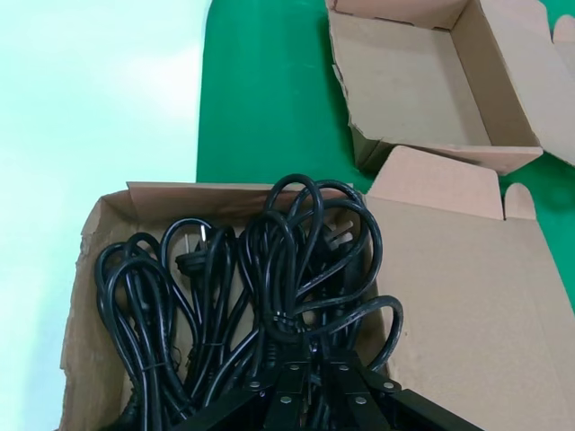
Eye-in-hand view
point column 17, row 85 or the source box at pixel column 90, row 269 nearer to camera
Reply in plain English. -> The source box at pixel column 90, row 269 is nearer the lens.
What's the z-distance of point column 414, row 271 from the camera? Reply in plain English. -> Maybe 28.2 centimetres.
Check whether the distance from the camera to point column 401, row 74 is below 23 centimetres. Answer yes or no. -> no
Compute the depth of point column 111, row 112 in camera coordinates. Reply in plain English. -> It's roughly 34.1 centimetres from the lens.
In three-dimensional space, how far apart are the source box at pixel column 90, row 269 and point column 508, row 374? Reply in plain English. -> Somewhere around 32.8 centimetres.
What's the depth to point column 190, row 110? Reply in plain English. -> Looks like 35.9 centimetres.
does point column 173, row 34 sit further than 30 centimetres away from the lens
Answer yes or no. -> yes
what depth is point column 508, row 374 at
Reply in plain English. -> It's 27.8 centimetres away.
